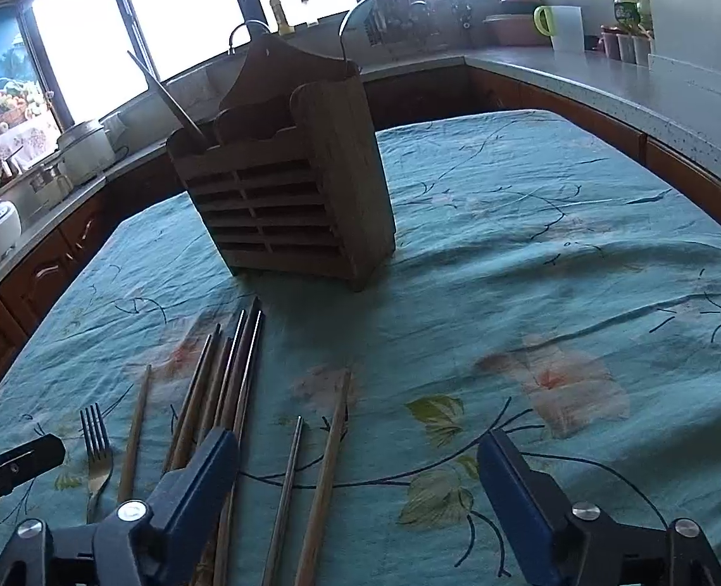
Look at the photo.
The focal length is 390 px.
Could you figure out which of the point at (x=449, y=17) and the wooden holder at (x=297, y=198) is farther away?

the point at (x=449, y=17)

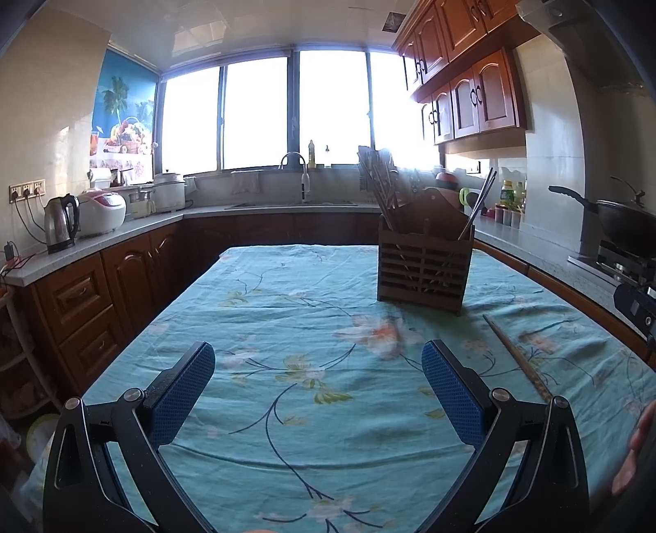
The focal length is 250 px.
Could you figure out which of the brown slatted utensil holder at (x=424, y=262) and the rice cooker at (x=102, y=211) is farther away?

the rice cooker

